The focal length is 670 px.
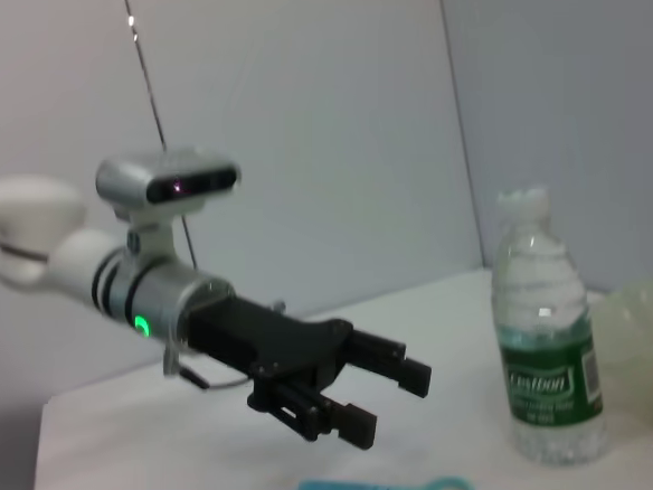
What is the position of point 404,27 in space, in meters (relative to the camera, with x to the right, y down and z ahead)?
(0.102, -0.286, 0.891)

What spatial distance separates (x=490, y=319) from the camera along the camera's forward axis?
2.436ft

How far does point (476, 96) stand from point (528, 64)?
4.75 inches

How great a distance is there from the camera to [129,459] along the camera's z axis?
0.578 m

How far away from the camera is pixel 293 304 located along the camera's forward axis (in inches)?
35.22

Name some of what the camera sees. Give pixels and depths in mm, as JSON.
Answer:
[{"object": "bottle", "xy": [543, 356], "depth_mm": 414}]

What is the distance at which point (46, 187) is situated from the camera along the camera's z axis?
1.672ft

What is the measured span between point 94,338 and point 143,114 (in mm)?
271

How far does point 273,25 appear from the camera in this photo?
0.835 m

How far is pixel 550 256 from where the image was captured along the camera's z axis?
411mm

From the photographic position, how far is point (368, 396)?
1.971 feet

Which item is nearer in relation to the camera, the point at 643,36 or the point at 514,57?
the point at 643,36

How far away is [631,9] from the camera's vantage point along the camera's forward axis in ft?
1.984

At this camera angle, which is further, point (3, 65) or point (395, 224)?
point (395, 224)

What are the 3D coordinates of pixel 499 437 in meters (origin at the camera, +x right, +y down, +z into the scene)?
(0.123, 0.137, 0.481)

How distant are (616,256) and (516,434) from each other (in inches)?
13.21

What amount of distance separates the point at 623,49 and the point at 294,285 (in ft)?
1.559

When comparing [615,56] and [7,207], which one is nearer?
[7,207]
